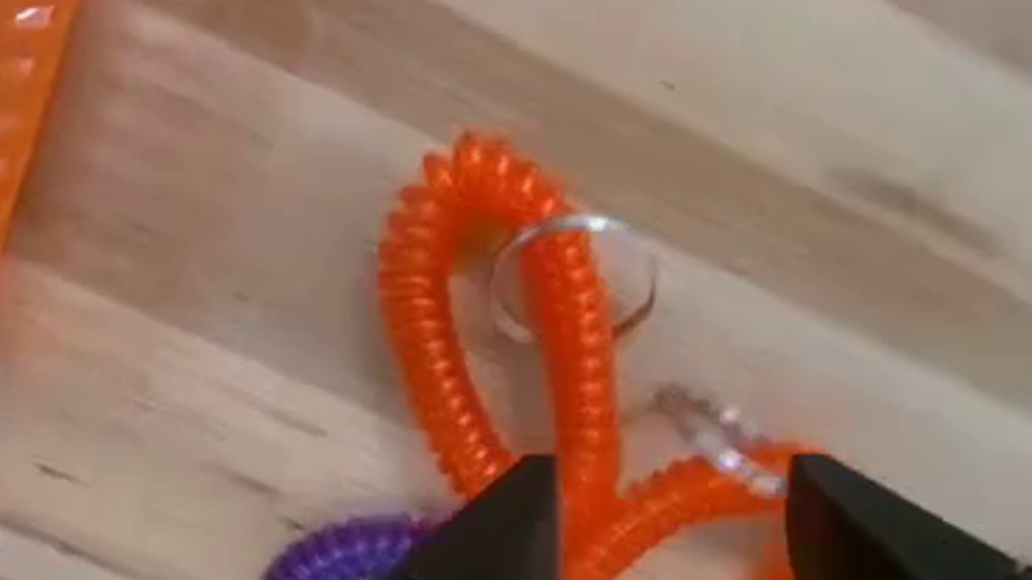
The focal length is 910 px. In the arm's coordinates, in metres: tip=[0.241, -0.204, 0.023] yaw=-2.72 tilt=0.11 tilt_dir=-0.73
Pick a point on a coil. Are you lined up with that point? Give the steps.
Coil: at (595, 486)
Going straight down, the gripper lands at: (679, 396)
Offset right in the image: about -0.012 m
Offset up in the image: about -0.013 m
Image right, in the arm's axes = (cos(yaw), sin(yaw)) = (cos(-2.72), sin(-2.72)) = (-0.912, -0.409)
Image up, in the arm's axes = (-sin(yaw), cos(yaw)) = (0.409, -0.912)
Move = offset right * image right + offset up * image up = -0.012 * (-0.912, -0.409) + (-0.013) * (0.409, -0.912) = (0.006, 0.017) m
Goal = tip + move = (0.241, -0.204) + (0.006, 0.017) = (0.247, -0.187) m
Length of the move = sqrt(0.006^2 + 0.017^2) = 0.018 m
Lined up (within 0.02 m)? 0.018 < 0.02, so yes
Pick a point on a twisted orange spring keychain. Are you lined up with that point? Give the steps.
Twisted orange spring keychain: at (581, 433)
Going straight down, the gripper lands at: (679, 396)
Offset right in the image: about -0.015 m
Offset up in the image: about -0.003 m
Image right, in the arm's axes = (cos(yaw), sin(yaw)) = (cos(-2.72), sin(-2.72)) = (-0.912, -0.409)
Image up, in the arm's axes = (-sin(yaw), cos(yaw)) = (0.409, -0.912)
Move = offset right * image right + offset up * image up = -0.015 * (-0.912, -0.409) + (-0.003) * (0.409, -0.912) = (0.012, 0.009) m
Goal = tip + move = (0.241, -0.204) + (0.012, 0.009) = (0.253, -0.195) m
Length of the move = sqrt(0.012^2 + 0.009^2) = 0.015 m
Lined up (within 0.02 m)? 0.015 < 0.02, so yes
